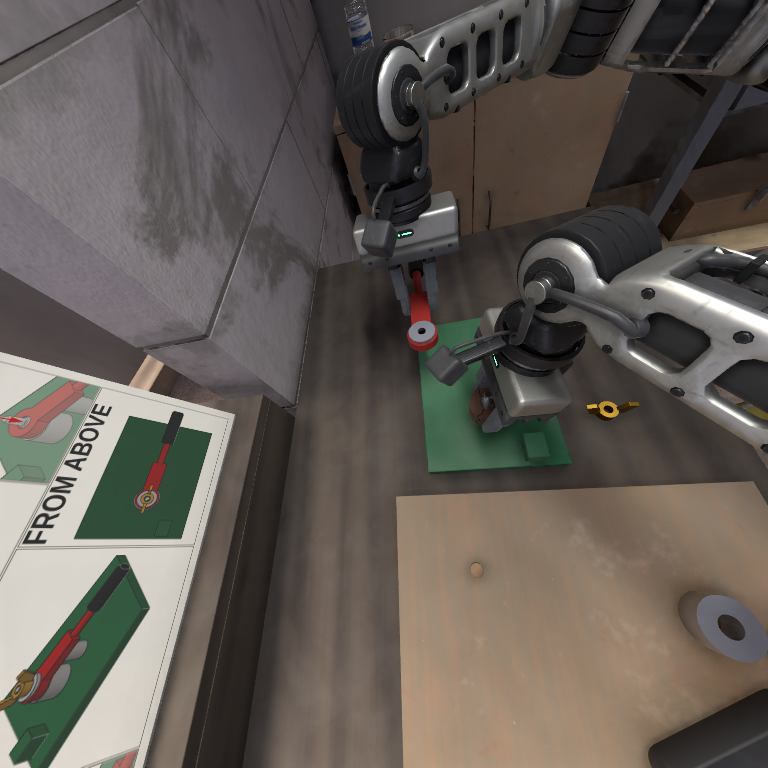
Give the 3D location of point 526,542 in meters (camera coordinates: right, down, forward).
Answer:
(0.160, 0.178, 0.321)

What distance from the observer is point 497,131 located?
2.603 ft

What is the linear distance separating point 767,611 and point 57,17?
0.773 metres

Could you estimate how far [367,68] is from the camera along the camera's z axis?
21.2cm

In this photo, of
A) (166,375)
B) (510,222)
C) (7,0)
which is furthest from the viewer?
(510,222)

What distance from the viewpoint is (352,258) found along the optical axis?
3.223 feet

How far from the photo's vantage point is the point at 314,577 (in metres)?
0.365

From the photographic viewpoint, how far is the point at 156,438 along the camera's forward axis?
32.7 centimetres

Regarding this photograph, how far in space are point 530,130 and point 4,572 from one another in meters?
1.243

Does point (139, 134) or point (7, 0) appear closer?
point (7, 0)

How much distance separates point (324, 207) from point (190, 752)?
954mm

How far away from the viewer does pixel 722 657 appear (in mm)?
249

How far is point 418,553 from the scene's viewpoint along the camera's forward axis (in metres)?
0.342

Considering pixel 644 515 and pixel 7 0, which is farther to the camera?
pixel 644 515

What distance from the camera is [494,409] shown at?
0.323 metres

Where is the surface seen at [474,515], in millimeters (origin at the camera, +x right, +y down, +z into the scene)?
(109, 159, 346)

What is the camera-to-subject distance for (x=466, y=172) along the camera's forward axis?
0.881 meters

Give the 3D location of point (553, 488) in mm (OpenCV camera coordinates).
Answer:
(205, 126, 346)

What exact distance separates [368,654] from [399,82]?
536 mm

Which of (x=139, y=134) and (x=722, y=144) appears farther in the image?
(x=722, y=144)

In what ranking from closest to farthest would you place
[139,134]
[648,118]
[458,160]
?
1. [139,134]
2. [458,160]
3. [648,118]

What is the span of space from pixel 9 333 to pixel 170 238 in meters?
1.521

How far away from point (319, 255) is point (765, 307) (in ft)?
2.331
